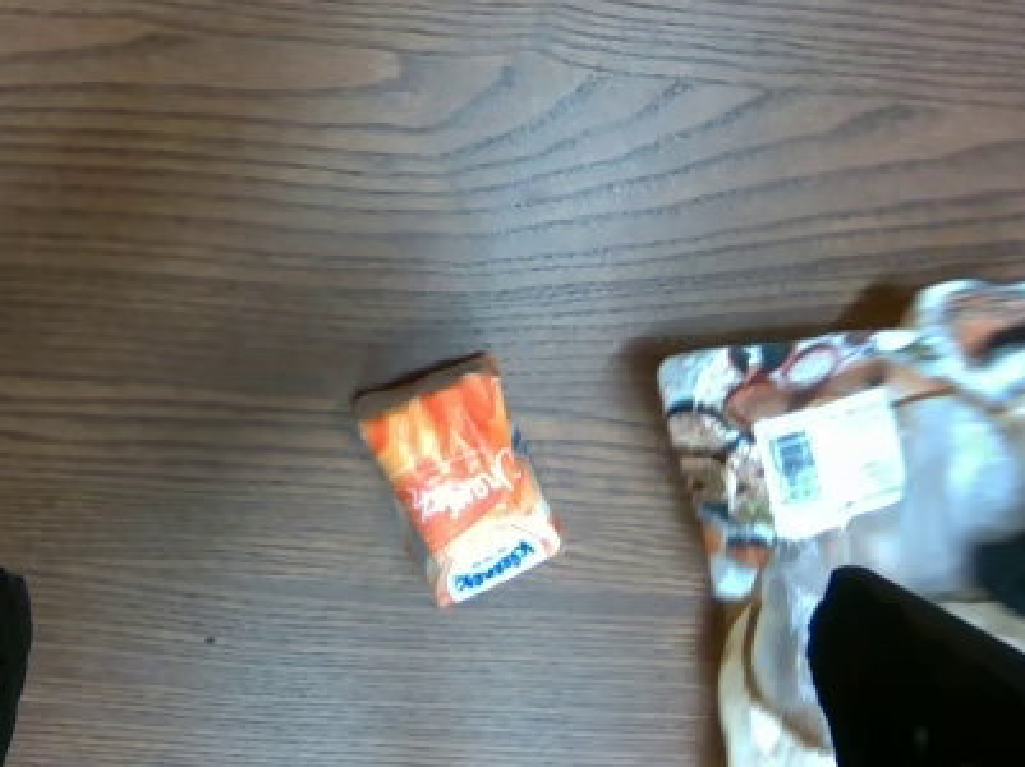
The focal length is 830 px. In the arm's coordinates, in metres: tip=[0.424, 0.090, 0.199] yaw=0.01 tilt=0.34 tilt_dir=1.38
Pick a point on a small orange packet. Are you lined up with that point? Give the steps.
Small orange packet: at (435, 423)
Where the gripper would land: (370, 333)
Gap right in the image ~ 0.021 m
Gap up in the image ~ -0.025 m
Image right, in the arm's axes = (cos(yaw), sin(yaw)) = (cos(0.01), sin(0.01)) = (1.000, 0.010)
Image up, in the arm's axes = (-sin(yaw), cos(yaw)) = (-0.010, 1.000)
Move = gap right * image right + gap up * image up = 0.021 * (1.000, 0.010) + (-0.025) * (-0.010, 1.000) = (0.021, -0.025) m
Goal = tip + move = (0.424, 0.090) + (0.021, -0.025) = (0.445, 0.065) m
Distance to move = sqrt(0.021**2 + (-0.025)**2) = 0.033 m
Lined up (within 0.02 m)? 0.033 >= 0.02, so no
